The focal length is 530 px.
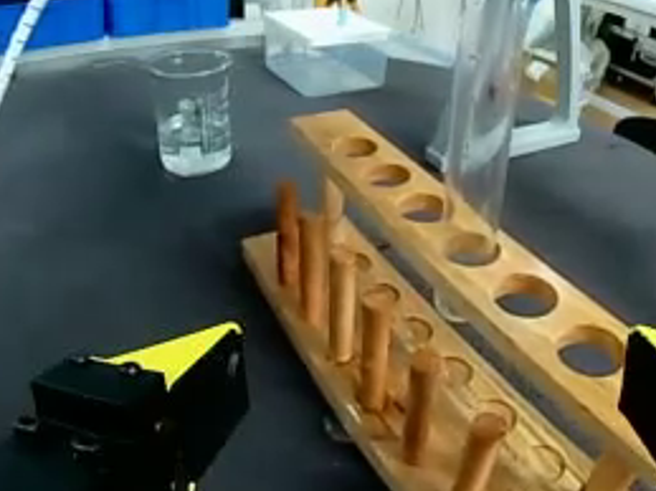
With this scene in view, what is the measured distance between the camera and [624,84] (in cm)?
296.1

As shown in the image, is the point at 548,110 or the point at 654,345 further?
the point at 548,110

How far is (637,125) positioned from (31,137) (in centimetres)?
112.4

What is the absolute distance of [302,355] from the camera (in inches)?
9.78

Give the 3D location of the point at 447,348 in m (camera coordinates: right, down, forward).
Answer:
(0.054, 0.049, 0.243)

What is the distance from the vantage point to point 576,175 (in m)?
0.408

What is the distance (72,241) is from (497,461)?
0.929ft

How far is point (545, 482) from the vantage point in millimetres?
180

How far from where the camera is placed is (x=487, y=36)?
5.52 inches

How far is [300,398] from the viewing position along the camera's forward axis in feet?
0.784

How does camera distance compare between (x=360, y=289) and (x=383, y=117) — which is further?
(x=383, y=117)

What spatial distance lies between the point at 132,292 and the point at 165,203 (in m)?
0.095

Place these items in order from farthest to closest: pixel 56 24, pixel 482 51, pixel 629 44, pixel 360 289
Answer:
pixel 629 44 > pixel 56 24 > pixel 360 289 > pixel 482 51

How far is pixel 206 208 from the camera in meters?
0.366

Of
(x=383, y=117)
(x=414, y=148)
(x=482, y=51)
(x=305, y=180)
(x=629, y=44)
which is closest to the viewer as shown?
(x=482, y=51)

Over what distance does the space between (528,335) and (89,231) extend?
0.293 meters

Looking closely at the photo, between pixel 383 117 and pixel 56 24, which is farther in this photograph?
pixel 56 24

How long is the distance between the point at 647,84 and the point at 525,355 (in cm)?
334.1

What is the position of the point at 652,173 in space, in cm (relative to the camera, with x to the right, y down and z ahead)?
(28.6, -5.6, 40.9)

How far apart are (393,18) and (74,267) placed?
2555 mm

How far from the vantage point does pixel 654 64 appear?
2.660m

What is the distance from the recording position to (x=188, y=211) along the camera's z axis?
14.35 inches

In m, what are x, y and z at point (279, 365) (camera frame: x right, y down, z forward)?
(-0.025, 0.059, 0.256)
